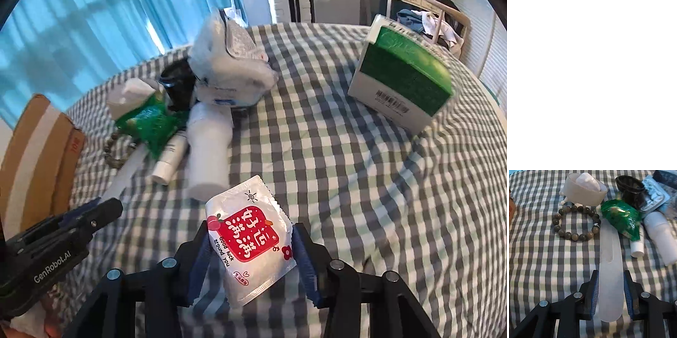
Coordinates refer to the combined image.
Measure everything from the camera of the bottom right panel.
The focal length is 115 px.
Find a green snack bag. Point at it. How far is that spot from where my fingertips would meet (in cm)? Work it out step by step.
Where the fingertips would meet: at (610, 274), depth ≈ 13.1 cm
Green snack bag: at (624, 218), depth ≈ 16.2 cm
Ahead = object depth - fingertip depth = 16.2 - 13.1 = 3.1 cm
Right of the fingertips ≈ 2.1 cm
Down from the fingertips ≈ -7.3 cm
Straight-line distance = √(ahead² + right² + down²) = √(3.1² + 2.1² + (-7.3)²) = 8.2 cm
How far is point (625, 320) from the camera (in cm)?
12.3
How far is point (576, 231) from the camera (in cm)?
17.7
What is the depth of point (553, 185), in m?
0.209
